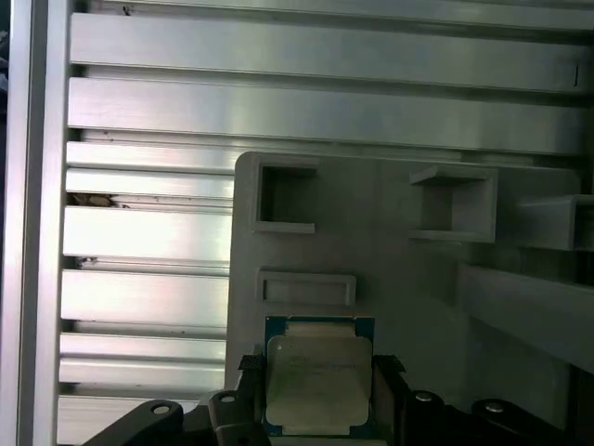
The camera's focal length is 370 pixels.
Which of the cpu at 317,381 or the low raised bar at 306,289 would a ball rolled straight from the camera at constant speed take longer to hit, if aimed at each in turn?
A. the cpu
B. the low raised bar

B

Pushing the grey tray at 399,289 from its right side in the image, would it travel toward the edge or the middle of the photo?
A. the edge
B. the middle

B

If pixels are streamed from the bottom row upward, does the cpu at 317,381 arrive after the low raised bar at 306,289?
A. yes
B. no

B

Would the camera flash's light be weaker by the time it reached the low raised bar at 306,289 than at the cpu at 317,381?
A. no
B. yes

B

